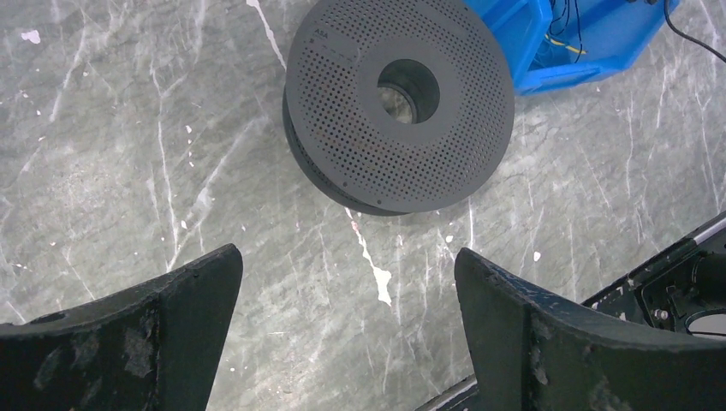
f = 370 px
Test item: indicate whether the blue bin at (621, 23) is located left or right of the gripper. Right
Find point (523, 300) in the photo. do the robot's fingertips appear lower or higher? Higher
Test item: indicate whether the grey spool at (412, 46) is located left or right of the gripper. Right
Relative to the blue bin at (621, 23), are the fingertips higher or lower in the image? Lower
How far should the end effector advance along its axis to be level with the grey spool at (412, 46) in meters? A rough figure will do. 0.22 m
